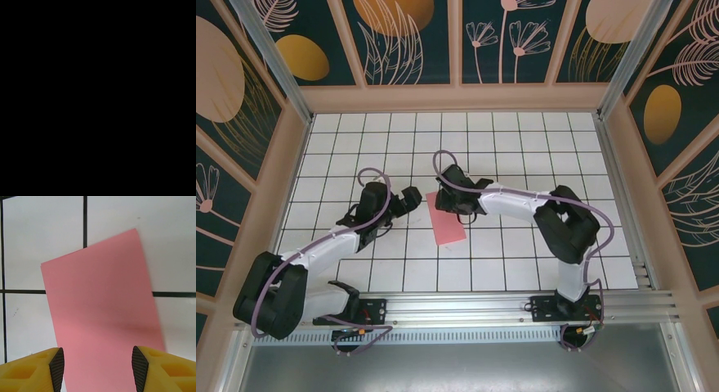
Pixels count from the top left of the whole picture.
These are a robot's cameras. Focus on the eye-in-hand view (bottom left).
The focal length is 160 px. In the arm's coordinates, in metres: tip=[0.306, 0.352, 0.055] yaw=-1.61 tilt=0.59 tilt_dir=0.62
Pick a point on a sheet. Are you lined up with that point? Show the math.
Sheet: at (99, 298)
Going straight down, the gripper lands at: (117, 337)
Error right in the image ≈ -0.015 m
Error up in the image ≈ 0.031 m
Image right, in the arm's axes = (cos(yaw), sin(yaw)) = (cos(-1.61), sin(-1.61)) = (-0.039, -0.999)
Image up, in the arm's axes = (-sin(yaw), cos(yaw)) = (0.999, -0.039)
Move = error right × image right + error up × image up = -0.015 × (-0.039, -0.999) + 0.031 × (0.999, -0.039) = (0.032, 0.014) m
Goal = tip + move = (0.306, 0.352) + (0.032, 0.014) = (0.338, 0.366) m
Distance to move = √(0.032² + 0.014²) = 0.035 m
Lined up (within 0.02 m)? 0.035 ≥ 0.02, so no
